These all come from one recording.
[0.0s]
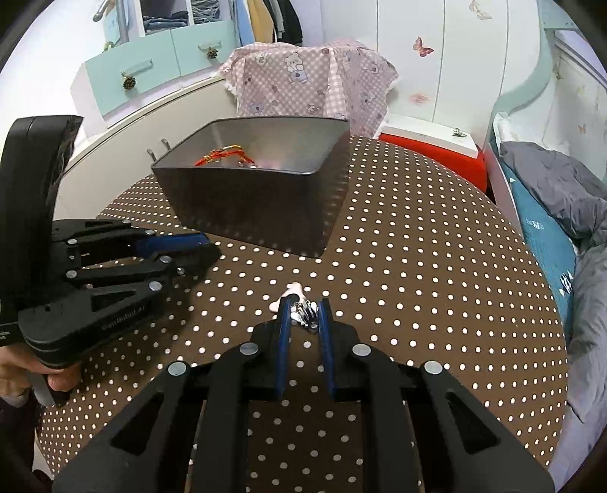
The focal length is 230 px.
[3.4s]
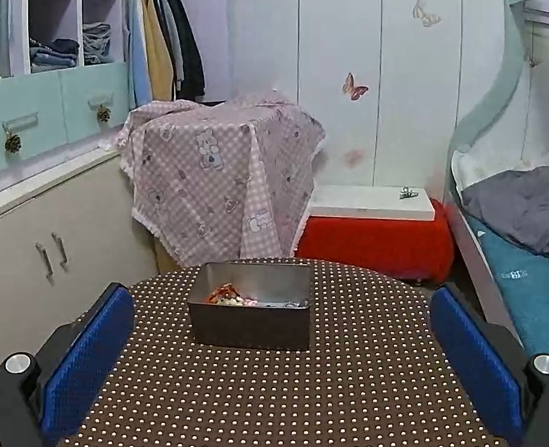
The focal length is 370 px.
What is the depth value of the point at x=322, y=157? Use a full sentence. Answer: Relative to the camera, the point at x=322, y=157 sits at a depth of 1835 millimetres.
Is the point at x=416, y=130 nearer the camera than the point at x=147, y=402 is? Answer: no
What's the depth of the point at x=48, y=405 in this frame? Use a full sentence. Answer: As far as I can tell, the point at x=48, y=405 is 66 millimetres from the camera.
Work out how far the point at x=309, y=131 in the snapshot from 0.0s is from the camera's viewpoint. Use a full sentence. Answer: The distance from the camera to the point at x=309, y=131 in the snapshot from 0.0s is 187 millimetres.
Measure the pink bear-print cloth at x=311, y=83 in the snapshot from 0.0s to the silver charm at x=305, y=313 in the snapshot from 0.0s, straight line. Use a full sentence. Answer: The actual distance between the pink bear-print cloth at x=311, y=83 in the snapshot from 0.0s and the silver charm at x=305, y=313 in the snapshot from 0.0s is close to 863 millimetres.
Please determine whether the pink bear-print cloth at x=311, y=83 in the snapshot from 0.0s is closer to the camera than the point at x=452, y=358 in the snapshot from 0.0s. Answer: no
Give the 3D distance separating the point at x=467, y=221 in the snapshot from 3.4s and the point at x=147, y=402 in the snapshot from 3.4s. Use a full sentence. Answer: The actual distance between the point at x=467, y=221 in the snapshot from 3.4s and the point at x=147, y=402 in the snapshot from 3.4s is close to 1403 millimetres.
